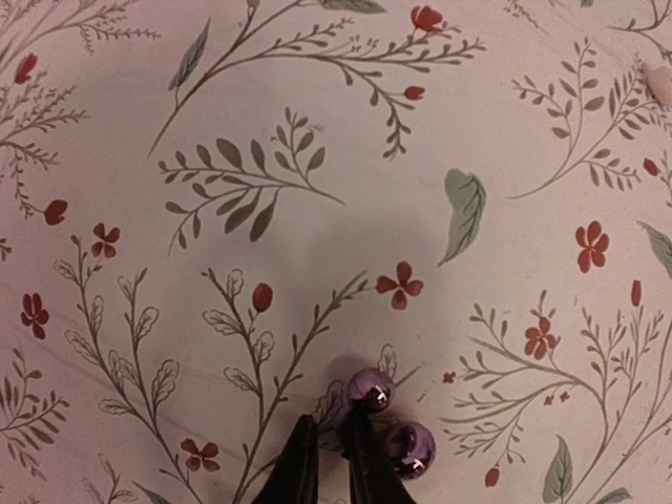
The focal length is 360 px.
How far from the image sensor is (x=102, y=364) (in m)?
0.098

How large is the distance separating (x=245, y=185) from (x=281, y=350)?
48 mm

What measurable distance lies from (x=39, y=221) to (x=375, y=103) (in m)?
0.124

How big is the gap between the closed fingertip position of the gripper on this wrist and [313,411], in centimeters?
0.8

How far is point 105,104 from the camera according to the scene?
10.1 cm

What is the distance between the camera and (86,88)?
10.1 centimetres

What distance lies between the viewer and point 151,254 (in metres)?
0.099

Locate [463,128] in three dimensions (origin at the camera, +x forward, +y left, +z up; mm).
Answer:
(100, -40, 36)

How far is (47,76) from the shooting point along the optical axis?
0.335 feet

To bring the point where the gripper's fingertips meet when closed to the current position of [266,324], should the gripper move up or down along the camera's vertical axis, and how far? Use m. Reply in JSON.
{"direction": "up", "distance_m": 0.030}

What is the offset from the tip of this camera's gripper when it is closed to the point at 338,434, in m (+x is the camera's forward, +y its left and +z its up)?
(0.003, -0.001, -0.004)

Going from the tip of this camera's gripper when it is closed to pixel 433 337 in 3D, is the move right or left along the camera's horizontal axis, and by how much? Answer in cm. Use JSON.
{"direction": "right", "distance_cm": 2.8}

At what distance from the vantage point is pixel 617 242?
3.86 inches

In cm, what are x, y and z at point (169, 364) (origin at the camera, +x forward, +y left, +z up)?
(9.8, 5.0, -3.6)

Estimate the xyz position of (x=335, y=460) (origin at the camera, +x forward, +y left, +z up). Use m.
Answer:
(0.097, -0.001, -0.065)

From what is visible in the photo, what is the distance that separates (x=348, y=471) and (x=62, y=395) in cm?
10.5

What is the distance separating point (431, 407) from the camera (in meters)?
0.097

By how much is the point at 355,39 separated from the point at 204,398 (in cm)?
12.1

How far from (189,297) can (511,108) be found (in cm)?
11.6

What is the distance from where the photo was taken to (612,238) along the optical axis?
0.098 metres

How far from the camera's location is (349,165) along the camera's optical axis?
9.9 centimetres
